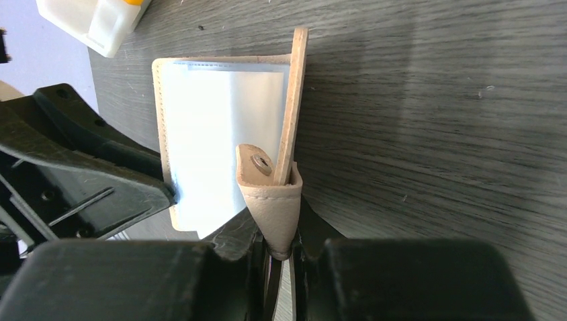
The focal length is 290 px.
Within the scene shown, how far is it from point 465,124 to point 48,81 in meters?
0.703

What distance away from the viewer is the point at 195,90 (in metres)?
0.132

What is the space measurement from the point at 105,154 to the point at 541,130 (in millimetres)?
213

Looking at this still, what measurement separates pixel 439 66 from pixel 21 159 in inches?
8.47

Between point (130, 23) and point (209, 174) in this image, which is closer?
point (209, 174)

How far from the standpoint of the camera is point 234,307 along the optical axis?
5.7 centimetres

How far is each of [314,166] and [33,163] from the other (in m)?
0.147

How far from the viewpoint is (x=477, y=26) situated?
0.286ft

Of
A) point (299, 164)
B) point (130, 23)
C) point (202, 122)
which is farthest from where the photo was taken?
point (130, 23)

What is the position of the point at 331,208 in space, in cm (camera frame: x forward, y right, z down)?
(14.7, 2.4, 2.4)

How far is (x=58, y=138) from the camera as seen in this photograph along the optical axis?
0.183m

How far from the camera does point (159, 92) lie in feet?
0.448

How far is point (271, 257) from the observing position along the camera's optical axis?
0.100m

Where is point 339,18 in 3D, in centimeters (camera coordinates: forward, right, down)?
(12.3, 2.4, -6.0)

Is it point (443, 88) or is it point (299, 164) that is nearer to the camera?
point (443, 88)

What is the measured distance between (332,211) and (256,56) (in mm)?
91

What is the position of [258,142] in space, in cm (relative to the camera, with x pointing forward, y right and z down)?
(13.8, -1.2, -0.9)

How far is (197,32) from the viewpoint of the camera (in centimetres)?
21.6

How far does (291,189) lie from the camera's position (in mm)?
95

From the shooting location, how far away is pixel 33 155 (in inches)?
5.98

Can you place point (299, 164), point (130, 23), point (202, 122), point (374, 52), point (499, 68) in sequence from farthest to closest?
point (130, 23) > point (299, 164) > point (202, 122) > point (374, 52) > point (499, 68)

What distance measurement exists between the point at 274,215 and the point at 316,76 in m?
0.076

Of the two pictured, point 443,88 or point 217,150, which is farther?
point 217,150
